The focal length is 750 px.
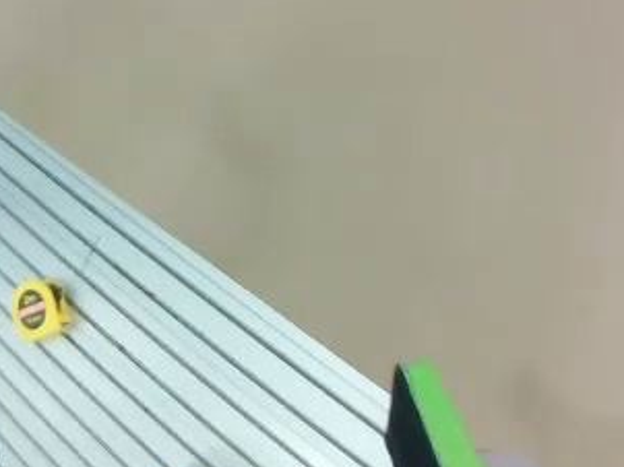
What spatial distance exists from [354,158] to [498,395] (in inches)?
6.04

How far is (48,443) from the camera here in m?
0.701

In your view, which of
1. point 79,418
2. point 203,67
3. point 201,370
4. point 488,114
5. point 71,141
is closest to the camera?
point 488,114

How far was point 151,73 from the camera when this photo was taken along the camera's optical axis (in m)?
0.484

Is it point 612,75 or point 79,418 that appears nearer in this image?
point 612,75

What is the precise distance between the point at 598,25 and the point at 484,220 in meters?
0.118

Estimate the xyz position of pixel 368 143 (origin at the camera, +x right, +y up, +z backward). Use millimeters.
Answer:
(33, 50, -420)

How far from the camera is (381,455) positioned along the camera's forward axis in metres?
0.556

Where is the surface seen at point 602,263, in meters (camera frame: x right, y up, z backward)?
(0.149, -0.017, -0.366)

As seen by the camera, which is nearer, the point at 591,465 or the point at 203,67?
the point at 591,465

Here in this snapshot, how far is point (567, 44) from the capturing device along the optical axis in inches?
14.63

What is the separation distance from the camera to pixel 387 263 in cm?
41.5

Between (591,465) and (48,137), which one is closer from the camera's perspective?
(591,465)

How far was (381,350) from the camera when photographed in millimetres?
416

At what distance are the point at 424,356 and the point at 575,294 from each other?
8.8 cm

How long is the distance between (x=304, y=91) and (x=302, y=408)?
267mm

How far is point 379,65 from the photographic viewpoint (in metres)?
0.417

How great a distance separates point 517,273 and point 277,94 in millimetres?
176

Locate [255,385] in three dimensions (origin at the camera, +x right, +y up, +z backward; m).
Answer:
(-0.044, -0.124, -0.604)

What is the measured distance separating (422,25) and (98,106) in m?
0.236

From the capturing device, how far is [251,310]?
1.992ft

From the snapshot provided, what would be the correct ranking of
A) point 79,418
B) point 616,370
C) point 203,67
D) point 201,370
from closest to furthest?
1. point 616,370
2. point 203,67
3. point 201,370
4. point 79,418

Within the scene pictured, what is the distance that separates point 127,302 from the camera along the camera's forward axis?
0.662 meters
